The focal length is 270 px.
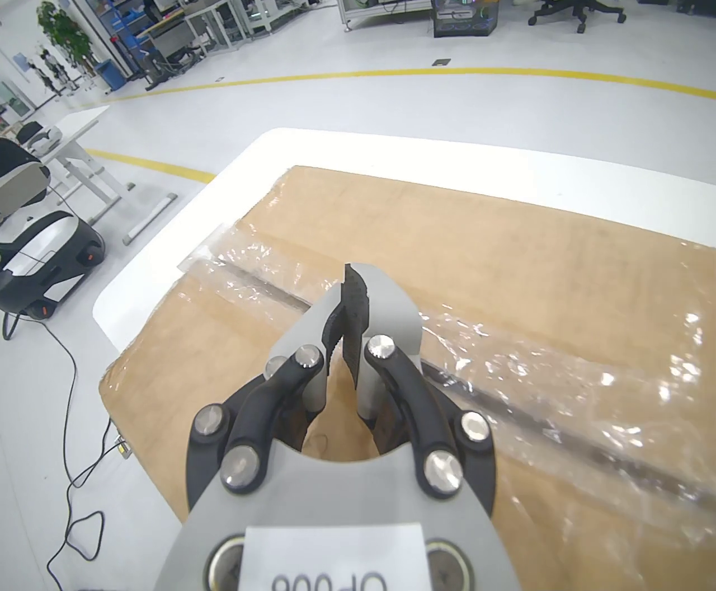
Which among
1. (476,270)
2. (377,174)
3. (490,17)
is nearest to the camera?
(476,270)

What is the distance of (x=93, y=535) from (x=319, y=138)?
149.9 centimetres

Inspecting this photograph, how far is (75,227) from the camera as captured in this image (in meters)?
1.42

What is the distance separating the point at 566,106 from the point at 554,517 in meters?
1.96

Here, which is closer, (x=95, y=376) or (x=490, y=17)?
(x=95, y=376)

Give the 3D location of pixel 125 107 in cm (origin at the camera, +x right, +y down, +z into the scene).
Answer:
(-329.1, -264.5, 374.3)

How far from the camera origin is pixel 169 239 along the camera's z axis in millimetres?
538

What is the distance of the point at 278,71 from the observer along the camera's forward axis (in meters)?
2.70

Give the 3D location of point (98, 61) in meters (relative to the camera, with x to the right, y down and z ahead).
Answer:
(-4.073, -3.670, 3.936)

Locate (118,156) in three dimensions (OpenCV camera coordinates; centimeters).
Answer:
(-239.7, -135.1, 268.8)

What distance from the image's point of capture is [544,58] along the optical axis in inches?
62.92

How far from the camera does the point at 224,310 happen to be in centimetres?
17.8

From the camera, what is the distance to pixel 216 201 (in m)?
0.57

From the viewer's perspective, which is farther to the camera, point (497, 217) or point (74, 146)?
point (74, 146)

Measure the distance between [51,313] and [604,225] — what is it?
240.4 cm

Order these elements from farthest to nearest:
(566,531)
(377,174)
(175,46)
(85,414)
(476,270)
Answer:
(175,46) → (85,414) → (377,174) → (476,270) → (566,531)

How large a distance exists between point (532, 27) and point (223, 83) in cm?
312.6

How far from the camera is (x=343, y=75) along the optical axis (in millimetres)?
2215

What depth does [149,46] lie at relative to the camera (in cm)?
362.1

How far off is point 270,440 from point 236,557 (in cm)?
2.2

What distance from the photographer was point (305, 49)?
2.85 meters

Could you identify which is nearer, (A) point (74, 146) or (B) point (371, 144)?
(B) point (371, 144)

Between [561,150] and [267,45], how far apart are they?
396.4 cm
